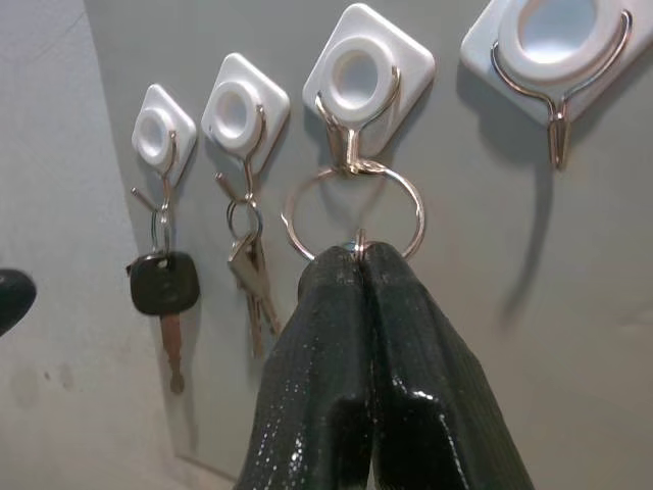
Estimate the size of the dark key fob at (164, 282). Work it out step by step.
Actual size ≈ 3.2 cm
Opposite edges: (131, 288), (196, 278)
Size in pixels = √((196 - 131)² + (288 - 278)²) = 66 px
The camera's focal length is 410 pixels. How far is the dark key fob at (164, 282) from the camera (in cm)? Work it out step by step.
Distance = focal length · actual size / size in pixels = 410 · 3.2 / 66 = 19.9 cm
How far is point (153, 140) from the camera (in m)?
0.21
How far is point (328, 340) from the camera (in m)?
0.06
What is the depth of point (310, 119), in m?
0.16
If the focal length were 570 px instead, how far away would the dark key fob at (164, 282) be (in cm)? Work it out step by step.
Distance = focal length · actual size / size in pixels = 570 · 3.2 / 66 = 27.6 cm
